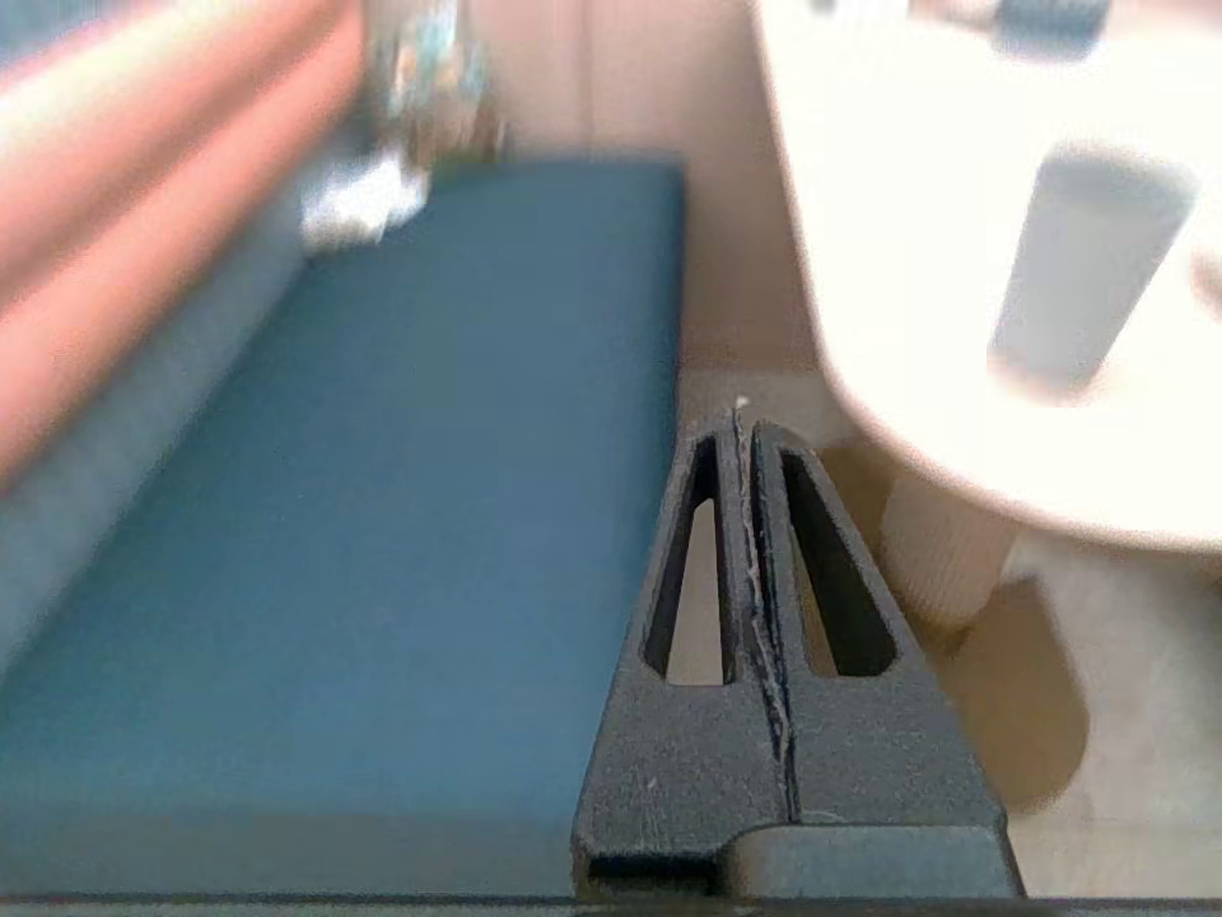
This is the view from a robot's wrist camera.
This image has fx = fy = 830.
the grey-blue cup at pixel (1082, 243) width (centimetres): 6.4
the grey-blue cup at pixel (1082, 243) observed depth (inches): 15.5
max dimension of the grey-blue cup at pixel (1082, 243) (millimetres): 119
